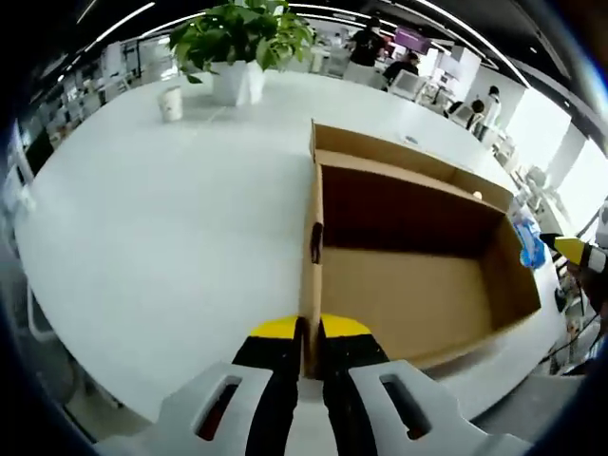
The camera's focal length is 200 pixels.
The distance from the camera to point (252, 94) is 0.423 m.
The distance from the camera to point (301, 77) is 0.709 m.
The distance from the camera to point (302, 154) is 0.319 m.
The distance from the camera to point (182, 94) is 0.493 m.
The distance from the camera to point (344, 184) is 0.171 m.
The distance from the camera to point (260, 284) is 0.184 m.
